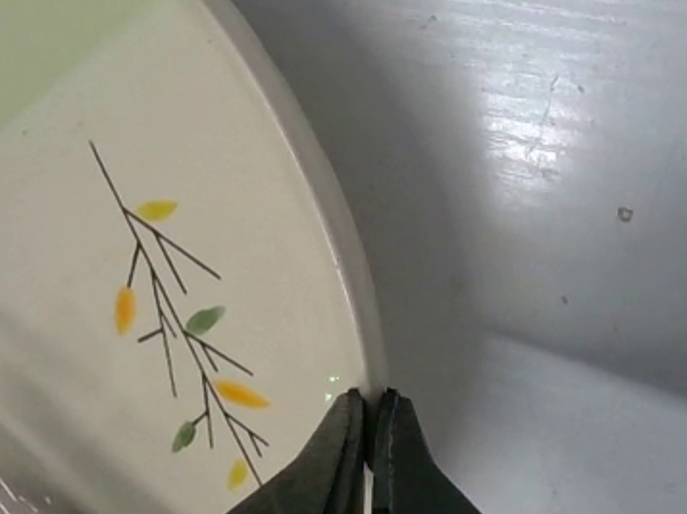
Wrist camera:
Now find how far the plate seen at x=60, y=208 is from the spot at pixel x=120, y=116. No need to be exact.
4 cm.

whats closer to the camera the plate seen at x=60, y=208 or the spot at pixel x=289, y=87
The spot at pixel x=289, y=87.

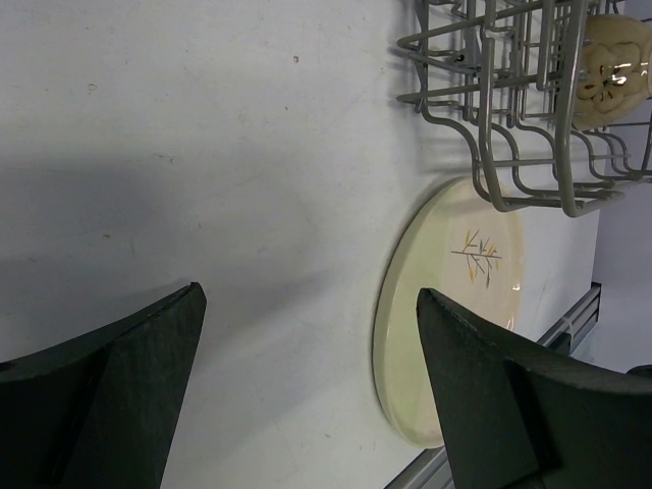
Now find how far the small cup seen at x=601, y=71 is from the spot at pixel x=529, y=375. No need to be exact.
41 cm.

whats closer to the camera the spot at pixel x=519, y=470 or the flat plate seen at x=469, y=280
The spot at pixel x=519, y=470.

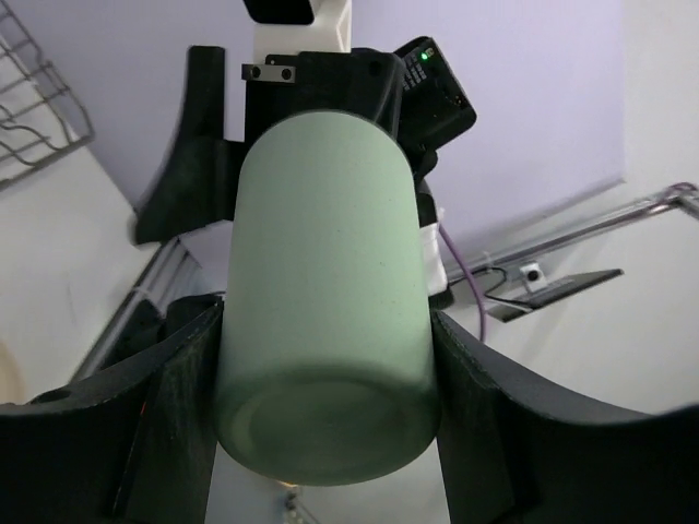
Now find how far the spot at pixel x=70, y=463 is from the spot at pixel x=686, y=198. No need to be exact.
104 cm.

whats closer to the camera the spot at pixel x=236, y=63 or the cup seen at x=329, y=317
The cup seen at x=329, y=317.

